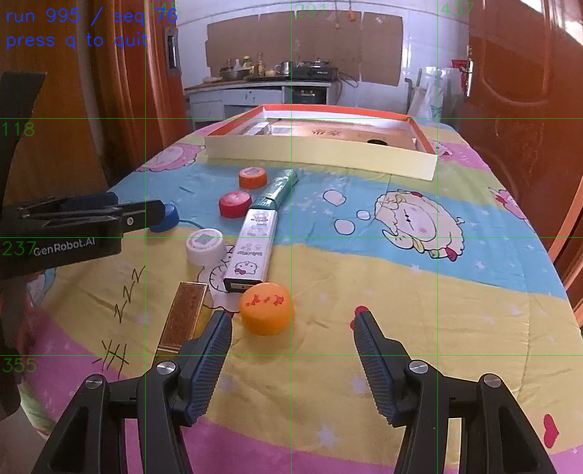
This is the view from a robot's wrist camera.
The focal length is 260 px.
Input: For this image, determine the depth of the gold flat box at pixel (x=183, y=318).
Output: About 0.123m
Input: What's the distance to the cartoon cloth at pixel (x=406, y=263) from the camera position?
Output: About 0.174m
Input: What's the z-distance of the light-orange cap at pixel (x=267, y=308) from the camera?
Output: About 0.133m
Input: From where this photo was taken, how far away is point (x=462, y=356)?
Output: About 0.112m
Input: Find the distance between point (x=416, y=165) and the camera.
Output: About 0.273m
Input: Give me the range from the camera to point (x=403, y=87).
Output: About 1.770m
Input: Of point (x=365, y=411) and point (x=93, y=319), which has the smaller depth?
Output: Point (x=365, y=411)
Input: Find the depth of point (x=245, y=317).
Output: About 0.133m
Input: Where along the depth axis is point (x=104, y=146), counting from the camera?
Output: About 0.352m
